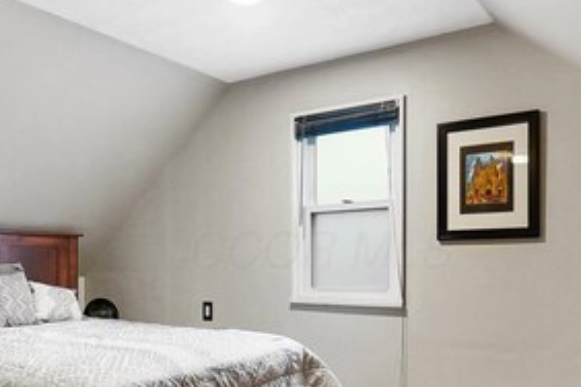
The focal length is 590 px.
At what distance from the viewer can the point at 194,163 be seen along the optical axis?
13.7 ft

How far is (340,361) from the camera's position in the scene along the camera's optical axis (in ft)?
11.0

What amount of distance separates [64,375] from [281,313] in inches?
70.6

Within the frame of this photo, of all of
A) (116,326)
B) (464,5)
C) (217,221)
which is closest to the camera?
(464,5)

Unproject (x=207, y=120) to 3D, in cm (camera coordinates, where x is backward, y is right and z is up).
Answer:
(-419, -57, 49)

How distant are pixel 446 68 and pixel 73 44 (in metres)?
1.98

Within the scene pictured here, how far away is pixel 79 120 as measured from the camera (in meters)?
3.66

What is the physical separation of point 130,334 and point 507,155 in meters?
2.10

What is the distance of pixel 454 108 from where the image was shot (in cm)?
312

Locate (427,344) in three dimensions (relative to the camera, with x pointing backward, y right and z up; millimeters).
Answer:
(-3056, 741, -818)

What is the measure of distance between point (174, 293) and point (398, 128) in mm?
1987

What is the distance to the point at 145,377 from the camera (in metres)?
2.06

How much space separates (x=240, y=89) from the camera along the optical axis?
4.04 m

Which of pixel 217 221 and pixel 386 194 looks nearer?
pixel 386 194

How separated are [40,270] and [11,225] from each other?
14.3 inches

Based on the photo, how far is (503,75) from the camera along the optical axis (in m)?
2.98

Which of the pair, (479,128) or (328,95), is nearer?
(479,128)

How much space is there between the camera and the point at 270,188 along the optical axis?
377 centimetres

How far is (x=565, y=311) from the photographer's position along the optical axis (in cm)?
268

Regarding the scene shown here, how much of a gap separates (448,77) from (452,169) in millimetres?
499

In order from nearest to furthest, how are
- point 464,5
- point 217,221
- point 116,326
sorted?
1. point 464,5
2. point 116,326
3. point 217,221

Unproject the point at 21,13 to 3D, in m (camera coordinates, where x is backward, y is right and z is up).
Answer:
(-2.98, -1.27, 0.84)

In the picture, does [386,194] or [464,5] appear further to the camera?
[386,194]
